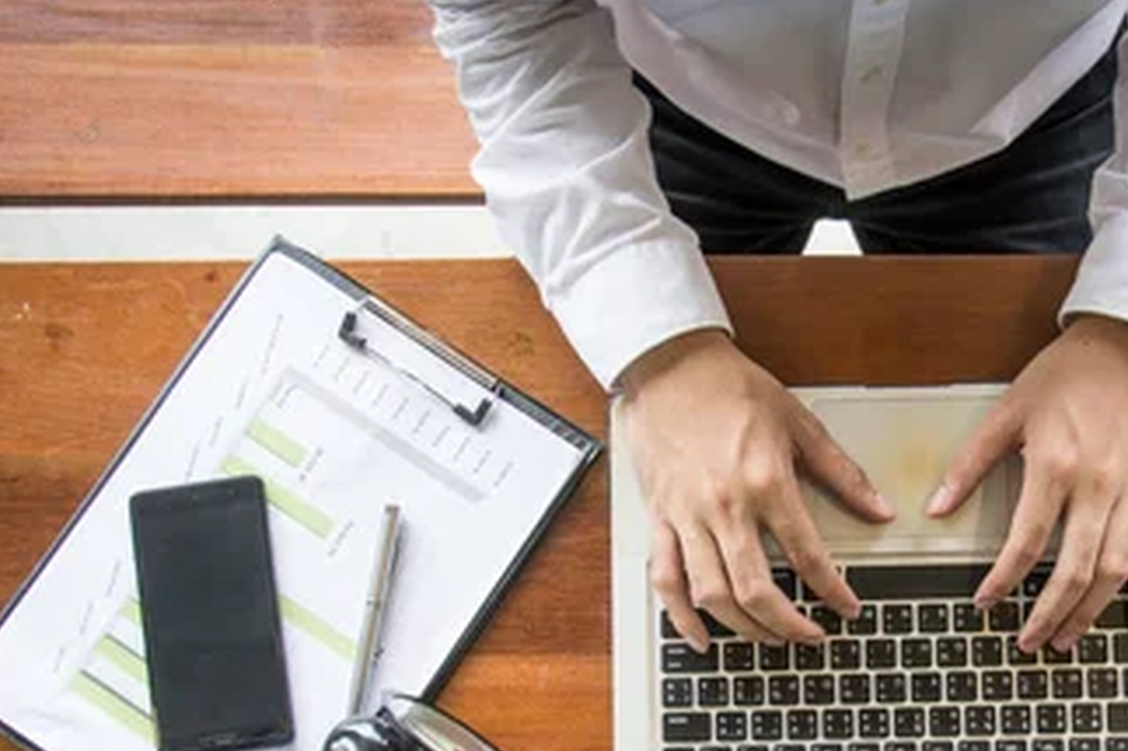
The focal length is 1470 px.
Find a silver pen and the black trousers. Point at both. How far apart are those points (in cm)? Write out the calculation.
Silver pen: at (375, 606), depth: about 79.7 cm
Black trousers: at (906, 214), depth: about 104.5 cm
Gap across the image: about 41.1 cm
Depth gap = 104.5 - 79.7 = 24.8 cm
Total distance = sqrt(gap across the image^2 + depth gap^2) = sqrt(41.1^2 + 24.8^2) = 48.0 cm
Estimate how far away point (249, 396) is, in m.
0.822
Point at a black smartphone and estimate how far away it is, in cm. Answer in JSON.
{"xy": [211, 620], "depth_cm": 80.0}
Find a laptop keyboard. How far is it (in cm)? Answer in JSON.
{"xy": [916, 682], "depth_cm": 77.0}
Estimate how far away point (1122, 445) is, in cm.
76.4
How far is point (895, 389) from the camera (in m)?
0.792
